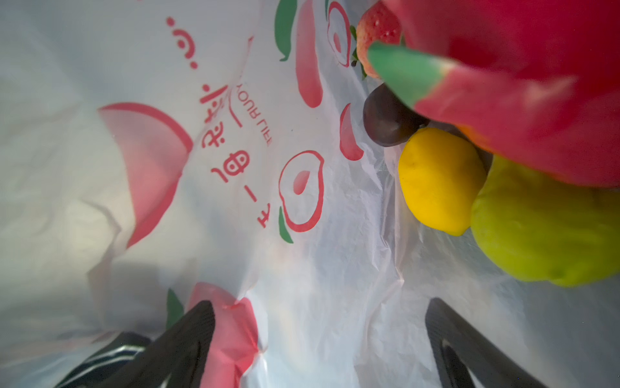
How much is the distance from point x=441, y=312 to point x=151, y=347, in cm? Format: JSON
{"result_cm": 10.0}

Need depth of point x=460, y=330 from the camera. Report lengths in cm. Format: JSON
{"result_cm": 7.3}

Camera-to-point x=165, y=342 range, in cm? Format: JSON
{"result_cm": 7.0}

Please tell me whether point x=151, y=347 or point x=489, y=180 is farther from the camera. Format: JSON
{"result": "point x=489, y=180"}

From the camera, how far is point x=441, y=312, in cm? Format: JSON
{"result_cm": 8.2}

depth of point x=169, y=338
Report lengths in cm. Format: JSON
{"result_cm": 7.2}

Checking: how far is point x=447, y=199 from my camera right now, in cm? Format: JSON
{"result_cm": 14.0}

